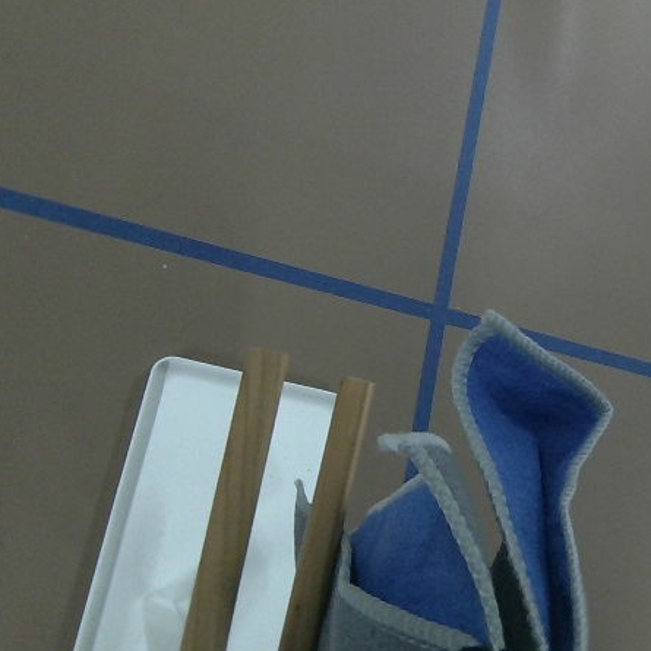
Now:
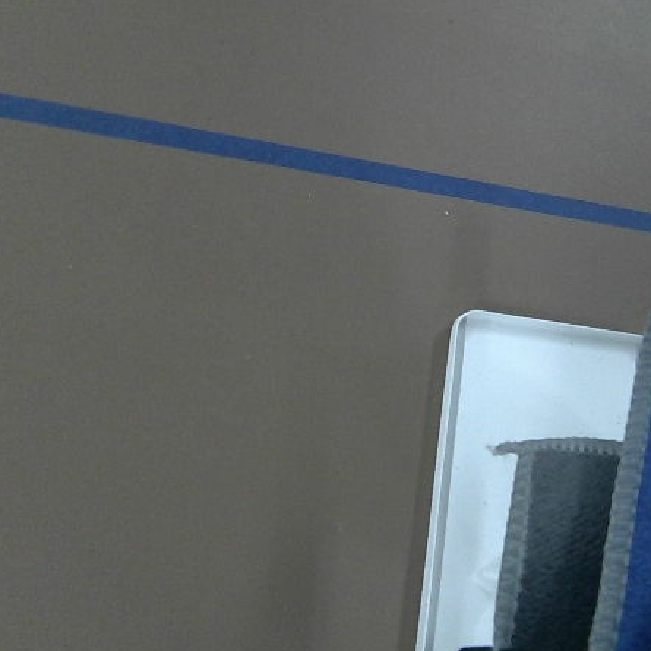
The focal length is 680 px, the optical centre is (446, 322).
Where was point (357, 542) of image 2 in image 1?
[24, 559]
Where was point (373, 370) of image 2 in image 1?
[66, 402]
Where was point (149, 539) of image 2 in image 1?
out of view
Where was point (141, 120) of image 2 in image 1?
out of view
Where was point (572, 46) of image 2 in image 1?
[312, 132]
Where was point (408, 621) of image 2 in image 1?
[67, 637]
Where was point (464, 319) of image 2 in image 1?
[164, 363]
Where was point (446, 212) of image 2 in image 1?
[164, 265]
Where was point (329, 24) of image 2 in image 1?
[72, 86]
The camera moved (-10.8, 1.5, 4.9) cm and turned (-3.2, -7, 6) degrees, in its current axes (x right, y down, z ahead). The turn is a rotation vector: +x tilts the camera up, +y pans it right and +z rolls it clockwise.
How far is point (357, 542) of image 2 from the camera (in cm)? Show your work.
Match in image 1: (24, 559)
Lens distortion: small
With the camera's turn undone = (24, 559) rotated by (3.2, 7, -6) degrees = (160, 539)
Disparity in x = 160 - 357 = -197 px
Pixels from centre = 160 - 446 = -286 px
Depth = (focal length * move right - pixels from centre * move ahead) / disparity = (680 * (-10.8) - (-286) * 4.9) / (-197) = (-7344 - (-1401.4)) / (-197) = -5942.6 / (-197) = 30.2 cm
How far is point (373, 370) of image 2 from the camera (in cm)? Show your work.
Match in image 1: (66, 402)
Lens distortion: small
With the camera's turn undone = (66, 402) rotated by (3.2, 7, -6) degrees = (178, 393)
Disparity in x = 178 - 373 = -195 px
Pixels from centre = 178 - 446 = -268 px
Depth = (focal length * move right - pixels from centre * move ahead) / disparity = (680 * (-10.8) - (-268) * 4.9) / (-195) = (-7344 - (-1313.2)) / (-195) = -6030.8 / (-195) = 30.9 cm
